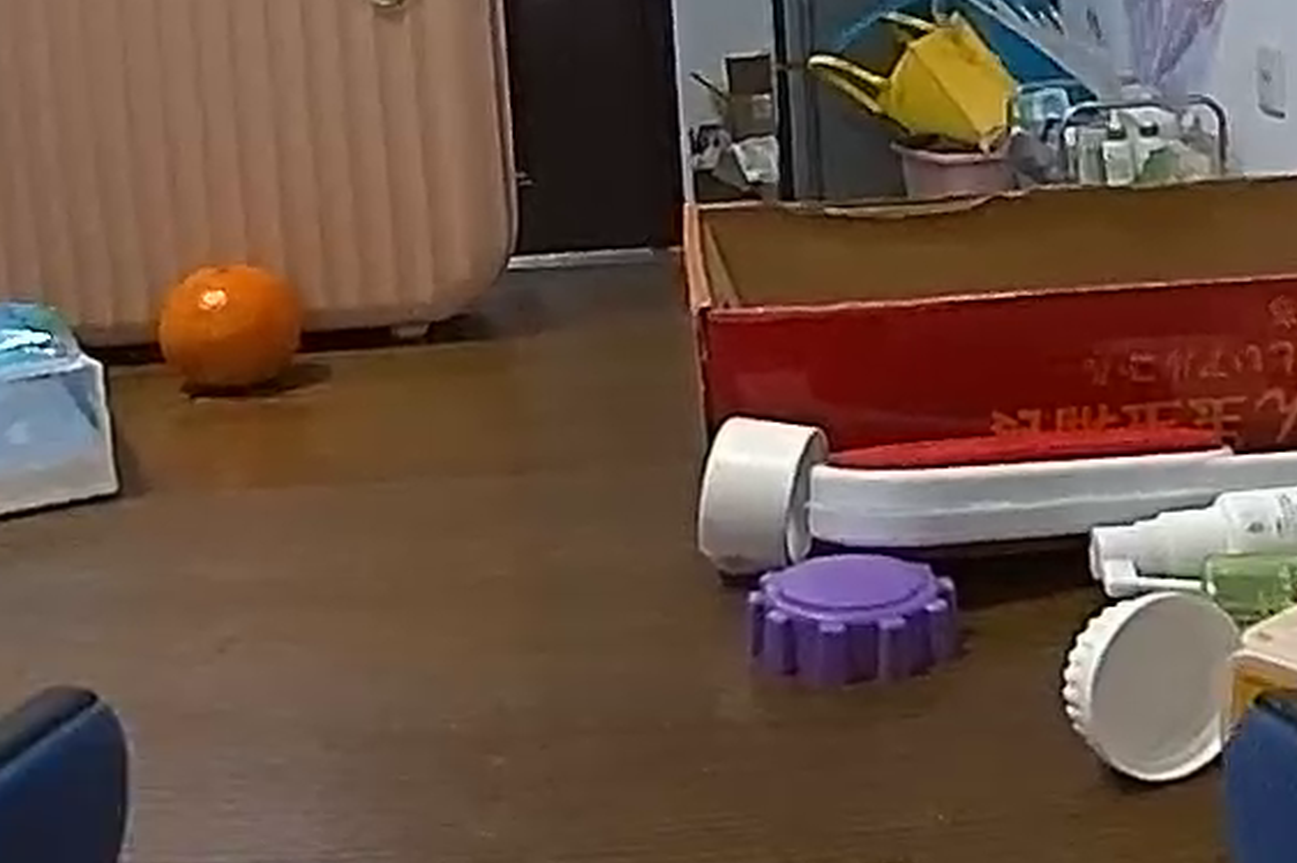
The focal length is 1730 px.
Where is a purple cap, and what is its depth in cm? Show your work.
Position in the image: (850, 617)
Edges: (748, 619), (956, 619)
Span in pixels = 956 - 748 = 208 px
Real span: about 5.3 cm
Distance from the camera = focal length * real span / span in pixels = 1730 * 5.3 / 208 = 44.1 cm
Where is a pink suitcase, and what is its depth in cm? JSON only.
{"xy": [208, 44], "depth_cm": 79.4}
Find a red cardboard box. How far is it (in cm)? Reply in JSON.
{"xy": [1247, 305], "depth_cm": 52.1}
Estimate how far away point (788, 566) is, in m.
0.454
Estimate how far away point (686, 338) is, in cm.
80.0
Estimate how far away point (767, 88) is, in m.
4.317
